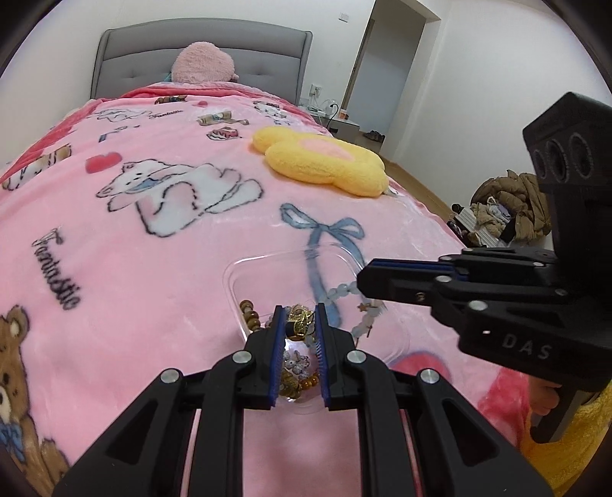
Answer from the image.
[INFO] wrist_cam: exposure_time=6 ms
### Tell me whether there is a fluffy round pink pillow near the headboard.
Yes, there is.

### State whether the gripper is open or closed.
Slightly open.

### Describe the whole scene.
A bedroom is seen from a camera on a black gripper, whose jaws reach over a bed with a pink blanket printed with cartoon animals, hearts and bows. A clear container of beaded jewelry sits on the blanket, with a yellow cushion farther back and a fluffy pink pillow by the grey headboard. A doorway and a pile of brown fabric are visible on the right.

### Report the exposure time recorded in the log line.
The recorded exposure time is 6 ms.

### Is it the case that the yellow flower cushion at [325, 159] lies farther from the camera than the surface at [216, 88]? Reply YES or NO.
NO

